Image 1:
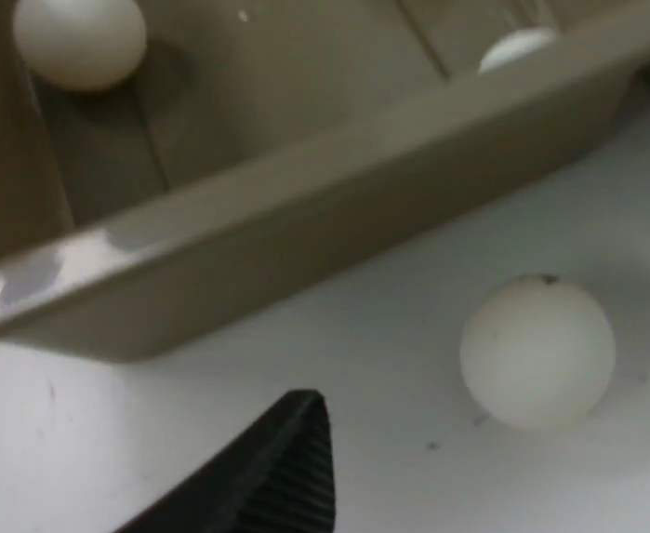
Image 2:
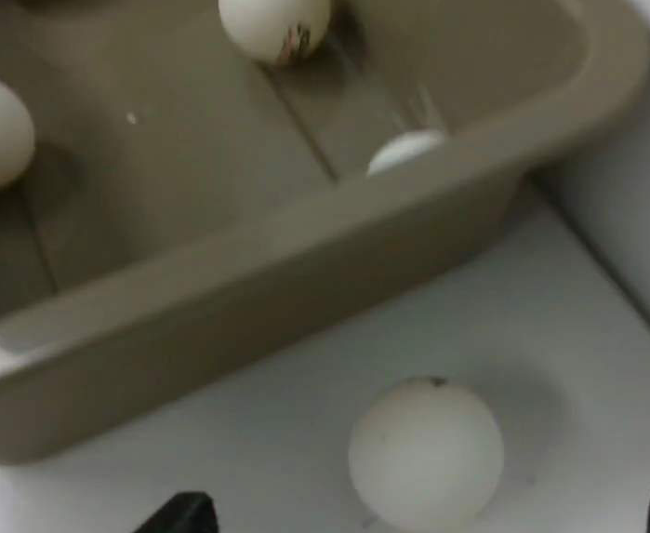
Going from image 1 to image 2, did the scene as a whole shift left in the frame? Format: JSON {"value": "yes"}
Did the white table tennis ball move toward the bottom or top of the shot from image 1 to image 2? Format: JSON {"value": "bottom"}
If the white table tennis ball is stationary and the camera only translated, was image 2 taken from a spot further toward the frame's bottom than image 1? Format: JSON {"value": "no"}
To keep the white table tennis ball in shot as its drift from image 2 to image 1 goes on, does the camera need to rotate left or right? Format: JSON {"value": "right"}
